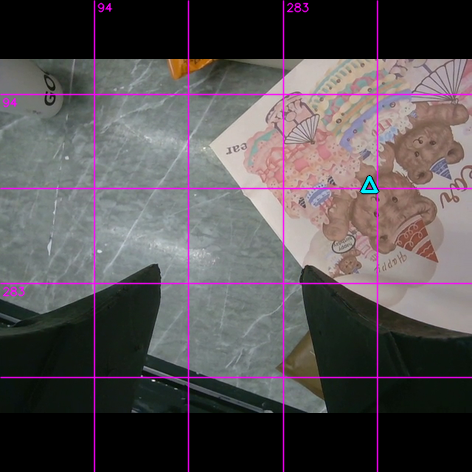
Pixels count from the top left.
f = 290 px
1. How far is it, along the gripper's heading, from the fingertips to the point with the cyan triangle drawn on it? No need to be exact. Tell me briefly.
0.10 m in the pointing direction.
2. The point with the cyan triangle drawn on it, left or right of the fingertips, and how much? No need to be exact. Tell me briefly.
Roughly 0.11 m right.
